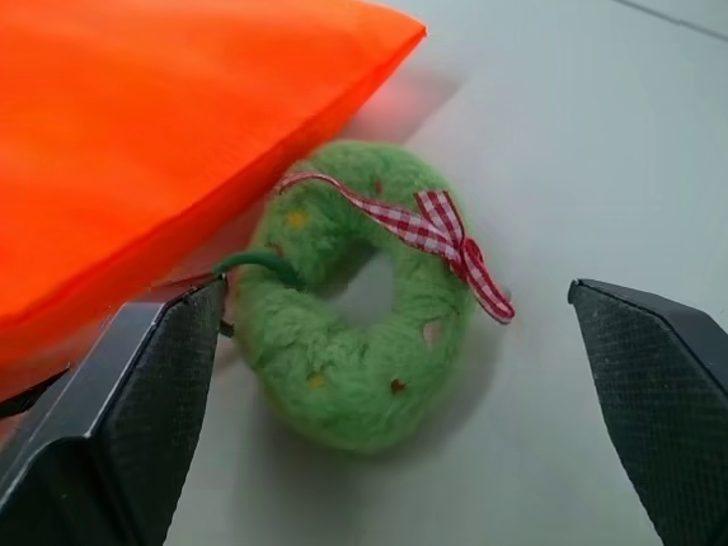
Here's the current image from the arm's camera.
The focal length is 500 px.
<question>Find the depth of the spot at <198, 107>. Measure in centimetres. Answer in a sentence.</question>
<answer>I'd estimate 14 centimeters.</answer>
<question>I need the depth offset of the spot at <243, 65> relative to the spot at <367, 334>, please. Measure in centimetres. Answer in a sentence.</question>
<answer>It's 3 centimeters farther away.</answer>
<question>I'd like the distance from the camera to the spot at <178, 73>. Measure in centimetres. Tell me briefly.</question>
<answer>15 centimeters or so.</answer>
<question>Camera distance of the spot at <174, 359>? Measure in centimetres. Tell me briefly.</question>
<answer>Around 7 centimeters.</answer>
<question>What's the range from the camera to the spot at <297, 361>? Measure in centimetres. Answer in a sentence.</question>
<answer>It's roughly 11 centimeters from the lens.</answer>
<question>what is distance of the spot at <347, 418> to the camera
Measure in centimetres. Tell me briefly.</question>
<answer>10 centimeters.</answer>
